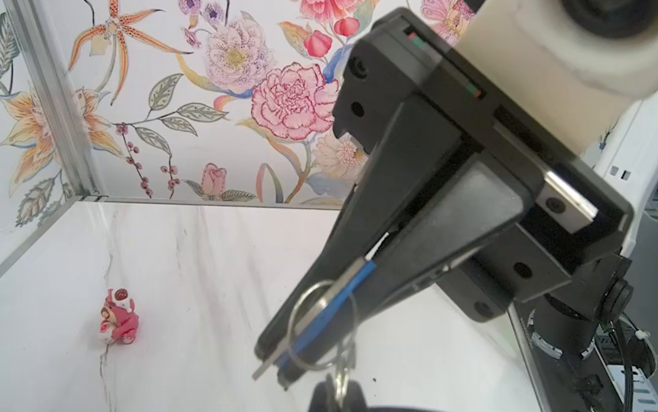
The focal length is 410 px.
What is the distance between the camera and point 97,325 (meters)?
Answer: Its depth is about 0.537 meters.
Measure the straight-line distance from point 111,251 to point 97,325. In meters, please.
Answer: About 0.142 meters.
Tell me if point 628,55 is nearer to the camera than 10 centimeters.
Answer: Yes.
